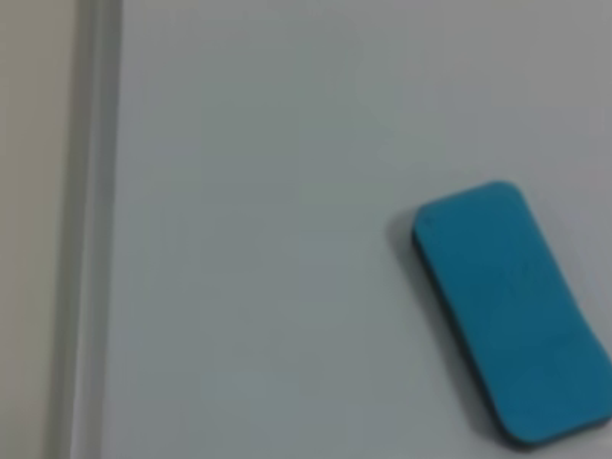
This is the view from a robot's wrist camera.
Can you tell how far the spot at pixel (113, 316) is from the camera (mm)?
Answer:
The spot at pixel (113, 316) sits about 375 millimetres away.
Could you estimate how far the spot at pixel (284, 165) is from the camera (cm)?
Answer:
About 40.1 centimetres.
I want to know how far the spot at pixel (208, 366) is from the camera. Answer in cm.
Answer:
36.4 centimetres, roughly.
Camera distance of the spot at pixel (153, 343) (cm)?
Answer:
It's 36.9 centimetres away.
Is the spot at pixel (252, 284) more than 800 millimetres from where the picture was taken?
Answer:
No
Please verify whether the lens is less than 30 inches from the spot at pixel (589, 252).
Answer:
Yes
